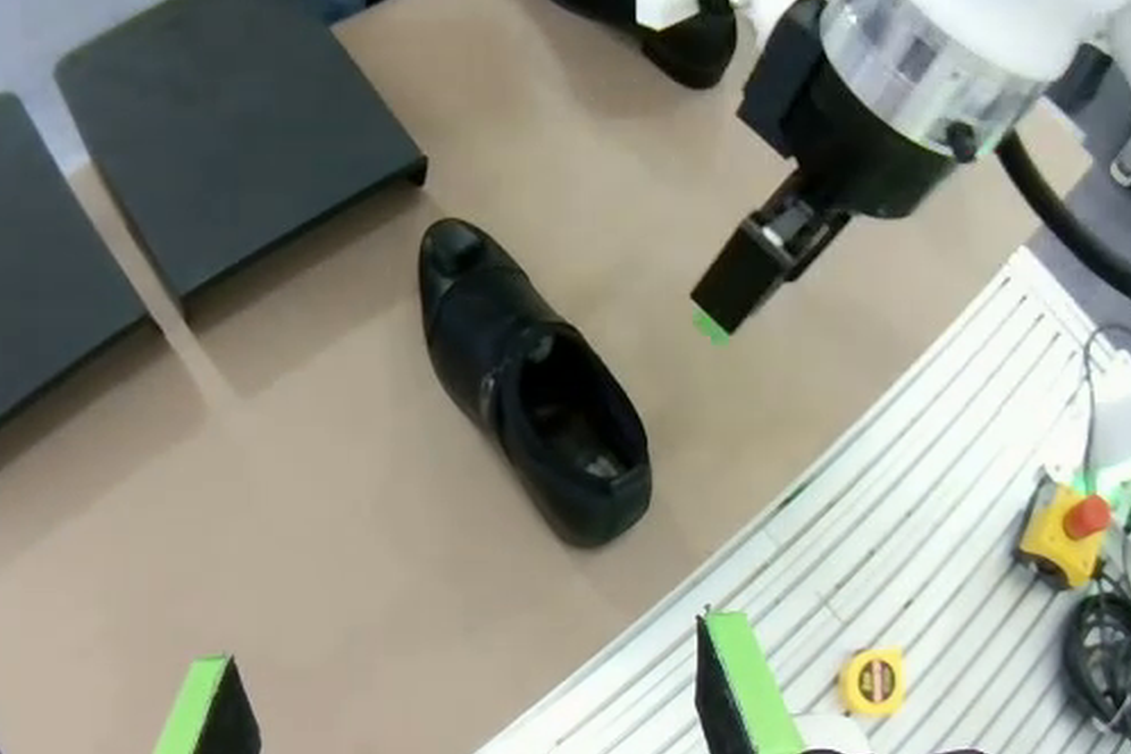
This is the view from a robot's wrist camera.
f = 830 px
(1) Which one, the red button at pixel column 1088, row 516 or the shoe at pixel column 509, row 362, is not the leftmost of the two?
Solution: The red button
(2) Suppose the robot is aiming for the red button at pixel column 1088, row 516 but is positioned above the shoe at pixel column 509, row 362 by mistake. To fix this, should it move left or right?
Solution: Right
